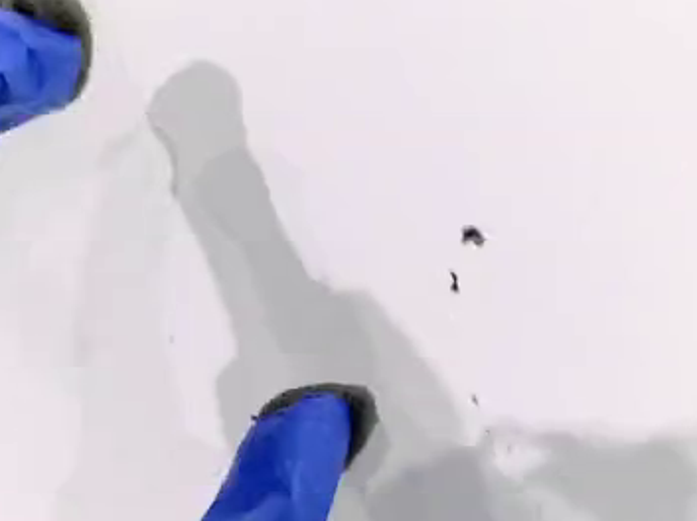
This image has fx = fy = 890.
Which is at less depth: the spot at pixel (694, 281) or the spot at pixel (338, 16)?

the spot at pixel (694, 281)

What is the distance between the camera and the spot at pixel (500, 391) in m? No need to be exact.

0.15 m

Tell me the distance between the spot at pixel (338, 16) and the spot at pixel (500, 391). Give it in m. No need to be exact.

0.07 m

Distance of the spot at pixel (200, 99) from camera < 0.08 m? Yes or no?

no

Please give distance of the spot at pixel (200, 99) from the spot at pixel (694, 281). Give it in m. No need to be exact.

0.10 m

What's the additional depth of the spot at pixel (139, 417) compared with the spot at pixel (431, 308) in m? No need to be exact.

0.04 m

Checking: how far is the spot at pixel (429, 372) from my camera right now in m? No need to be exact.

0.16 m

